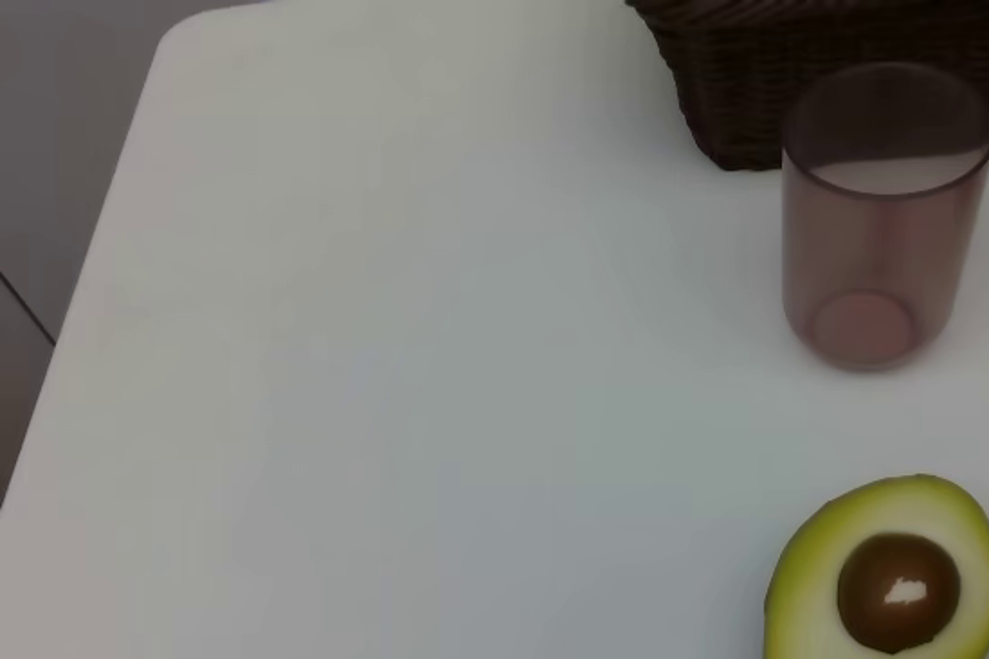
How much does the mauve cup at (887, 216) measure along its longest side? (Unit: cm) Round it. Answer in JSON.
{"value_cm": 10}
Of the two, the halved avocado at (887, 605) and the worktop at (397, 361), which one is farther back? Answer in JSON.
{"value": "worktop"}
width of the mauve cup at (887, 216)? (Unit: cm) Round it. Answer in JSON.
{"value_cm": 6}
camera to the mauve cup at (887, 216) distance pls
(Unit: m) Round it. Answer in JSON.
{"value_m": 0.32}
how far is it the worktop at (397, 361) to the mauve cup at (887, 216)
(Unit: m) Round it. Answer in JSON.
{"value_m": 0.19}
